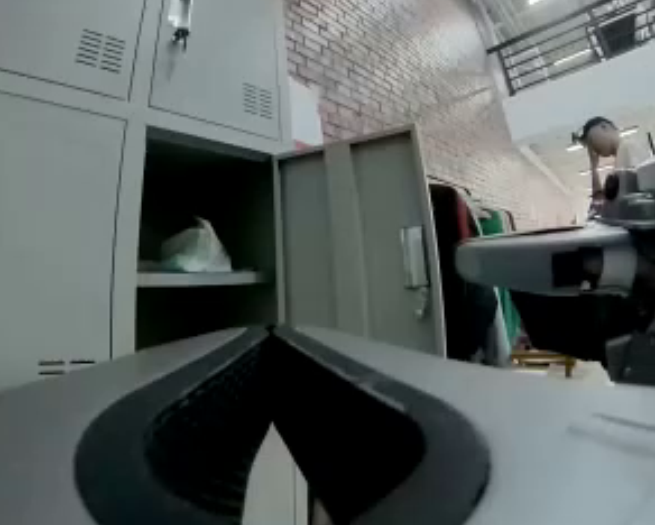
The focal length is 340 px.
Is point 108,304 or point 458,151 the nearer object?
point 108,304

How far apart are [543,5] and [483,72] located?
2249 millimetres

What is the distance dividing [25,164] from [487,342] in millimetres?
1259

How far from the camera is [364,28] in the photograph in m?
1.726

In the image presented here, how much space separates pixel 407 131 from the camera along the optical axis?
0.507 m

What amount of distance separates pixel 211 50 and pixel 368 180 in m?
0.355

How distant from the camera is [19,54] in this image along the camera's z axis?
0.835ft

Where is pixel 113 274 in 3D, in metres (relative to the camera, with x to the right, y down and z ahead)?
(-0.259, 0.026, 0.370)

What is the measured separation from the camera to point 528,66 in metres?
4.461

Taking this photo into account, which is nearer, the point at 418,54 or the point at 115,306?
the point at 115,306

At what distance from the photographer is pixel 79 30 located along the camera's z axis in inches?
12.17

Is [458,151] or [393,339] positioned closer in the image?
[393,339]

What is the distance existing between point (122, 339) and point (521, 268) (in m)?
0.413

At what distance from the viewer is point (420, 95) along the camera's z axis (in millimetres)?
2188

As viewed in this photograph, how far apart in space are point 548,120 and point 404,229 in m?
4.713

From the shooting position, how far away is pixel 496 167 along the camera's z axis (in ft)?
11.399

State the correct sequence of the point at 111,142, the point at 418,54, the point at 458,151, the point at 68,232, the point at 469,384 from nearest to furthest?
1. the point at 469,384
2. the point at 68,232
3. the point at 111,142
4. the point at 418,54
5. the point at 458,151

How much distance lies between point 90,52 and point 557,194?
7089mm

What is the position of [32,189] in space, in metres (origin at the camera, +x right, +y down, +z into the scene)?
(-0.333, -0.066, 0.291)

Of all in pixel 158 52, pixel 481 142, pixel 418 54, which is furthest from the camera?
pixel 481 142

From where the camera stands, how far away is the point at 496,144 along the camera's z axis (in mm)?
3658

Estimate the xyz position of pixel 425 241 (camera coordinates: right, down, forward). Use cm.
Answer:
(14.2, -2.8, 49.9)

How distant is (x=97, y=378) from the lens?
0.073 m
